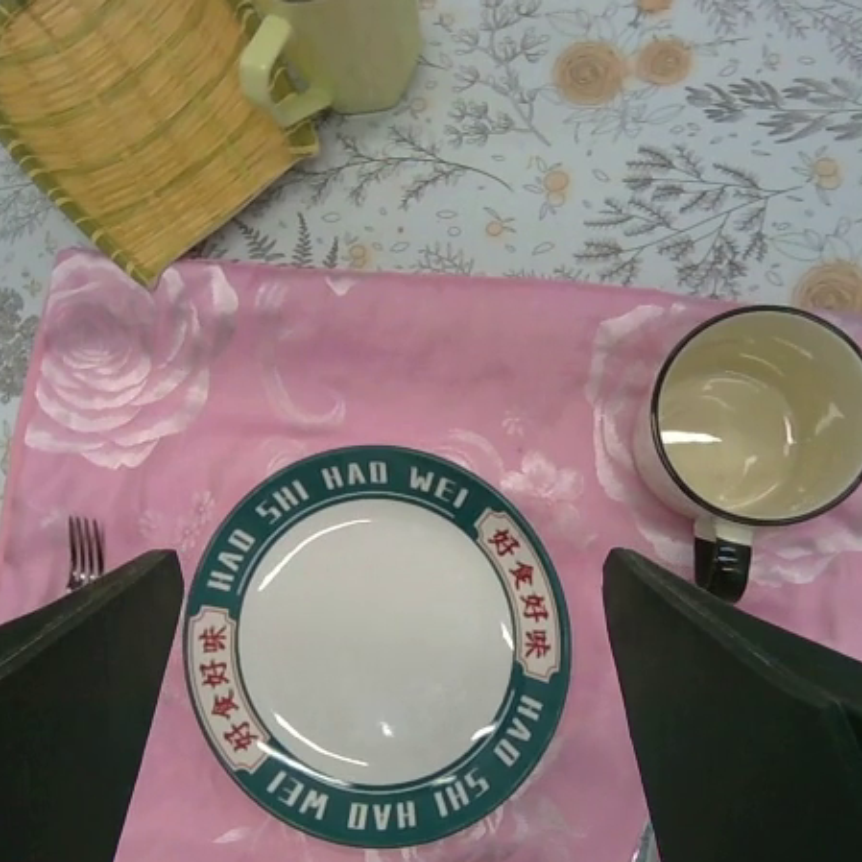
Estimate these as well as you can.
The physical width of the plate comes out to 0.199 metres.
As the crow flies, the plate near (392, 567) to the pink mat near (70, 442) is 0.205 metres.
